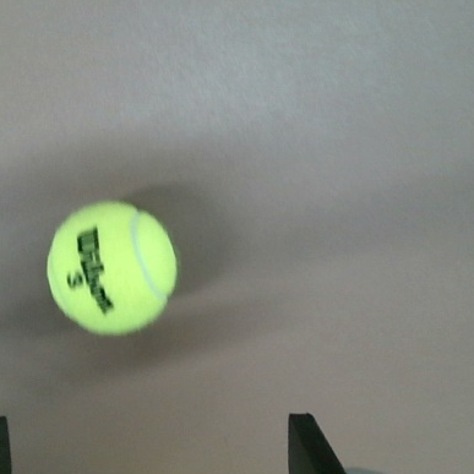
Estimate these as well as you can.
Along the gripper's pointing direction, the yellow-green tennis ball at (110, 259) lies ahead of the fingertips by 3.1 inches.
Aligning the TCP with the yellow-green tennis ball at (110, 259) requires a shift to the left.
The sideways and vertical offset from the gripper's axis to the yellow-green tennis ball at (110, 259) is 0.9 inches to the left and 1.9 inches up.
